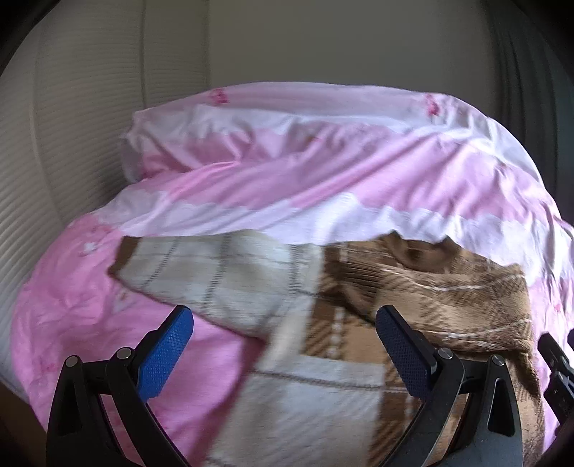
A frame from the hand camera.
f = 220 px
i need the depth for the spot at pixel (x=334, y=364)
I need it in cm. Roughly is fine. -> 17
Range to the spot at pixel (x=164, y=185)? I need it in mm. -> 448
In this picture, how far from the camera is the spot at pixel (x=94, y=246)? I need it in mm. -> 333
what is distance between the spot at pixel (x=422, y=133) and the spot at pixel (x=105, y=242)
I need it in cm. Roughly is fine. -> 77
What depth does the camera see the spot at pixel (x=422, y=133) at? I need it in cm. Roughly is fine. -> 42
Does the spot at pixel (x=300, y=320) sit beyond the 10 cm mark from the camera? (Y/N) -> Y
